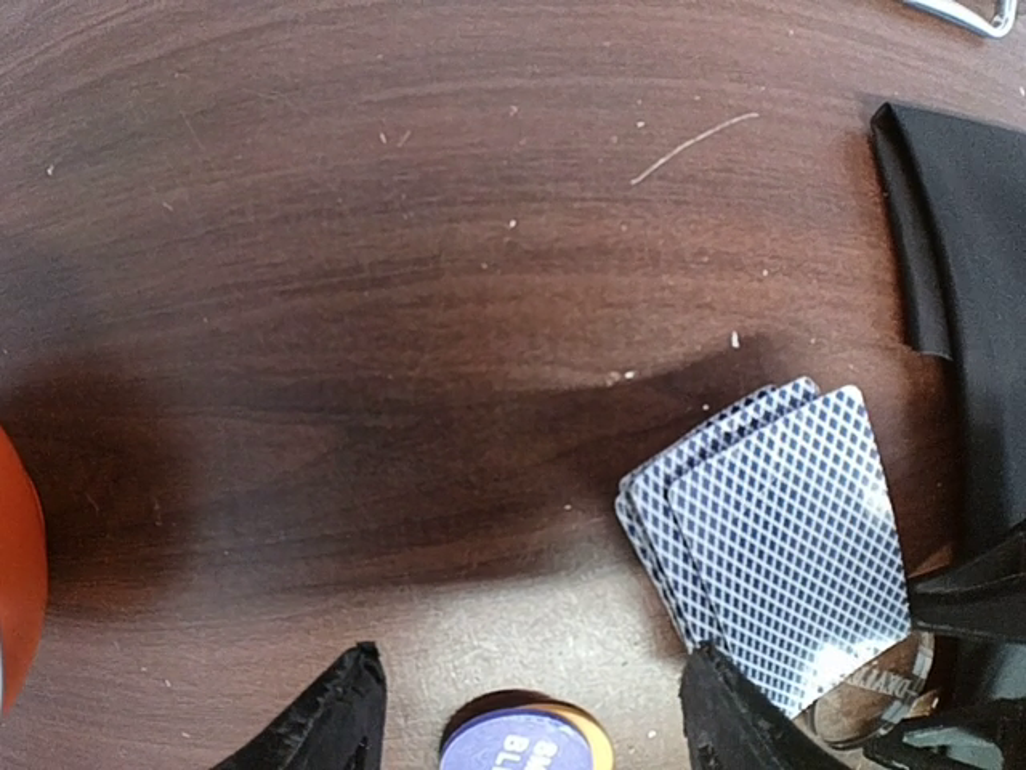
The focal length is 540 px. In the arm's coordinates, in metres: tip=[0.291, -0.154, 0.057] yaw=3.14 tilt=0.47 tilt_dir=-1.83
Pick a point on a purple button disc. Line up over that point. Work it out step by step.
Purple button disc: pixel (510, 738)
Where the gripper would land: (512, 595)
Error right in the picture ≈ -0.001 m
Error up in the picture ≈ -0.044 m
Picture right, in the arm's axes = (cos(yaw), sin(yaw)) = (cos(3.14), sin(3.14)) = (-1.000, 0.002)
Picture up, in the arm's axes = (-sin(yaw), cos(yaw)) = (-0.002, -1.000)
Move = error right × picture right + error up × picture up = -0.001 × (-1.000, 0.002) + (-0.044) × (-0.002, -1.000) = (0.001, 0.044) m
Goal = tip + move = (0.291, -0.154) + (0.001, 0.044) = (0.292, -0.110) m
Length of the move = √(0.001² + 0.044²) = 0.044 m
Lined up to begin with (within 0.02 m)? 0.044 ≥ 0.02, so no
